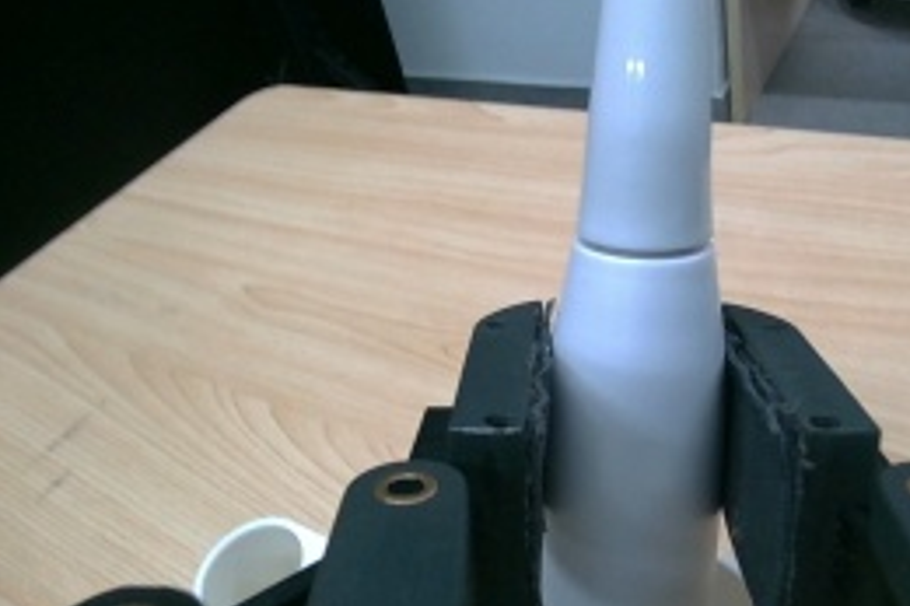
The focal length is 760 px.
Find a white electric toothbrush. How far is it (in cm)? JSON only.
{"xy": [635, 331], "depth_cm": 8.8}
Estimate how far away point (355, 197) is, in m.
0.416
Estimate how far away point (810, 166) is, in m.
0.362
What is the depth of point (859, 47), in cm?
159.7
